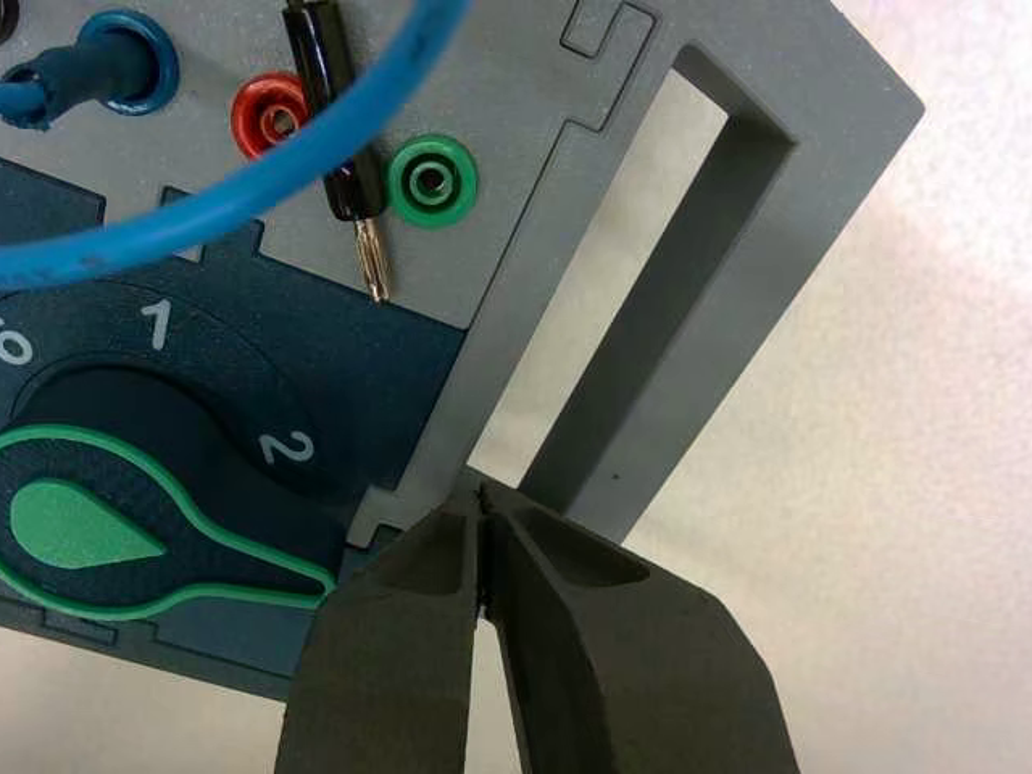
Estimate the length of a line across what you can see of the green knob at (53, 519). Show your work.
Physical span: about 2.2 cm
Edges: (14, 493), (119, 563)
Apparent span = sqrt((119 - 14)^2 + (563 - 493)^2) = 126 px
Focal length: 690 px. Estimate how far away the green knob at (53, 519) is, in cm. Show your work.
Depth = focal length * physical span / apparent span = 690 * 2.2 / 126 = 12.0 cm
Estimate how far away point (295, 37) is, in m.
0.10
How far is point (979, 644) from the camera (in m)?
0.28
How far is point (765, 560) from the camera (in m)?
0.26
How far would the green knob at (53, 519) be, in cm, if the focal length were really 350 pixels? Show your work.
Depth = focal length * physical span / apparent span = 350 * 2.2 / 126 = 6.1 cm
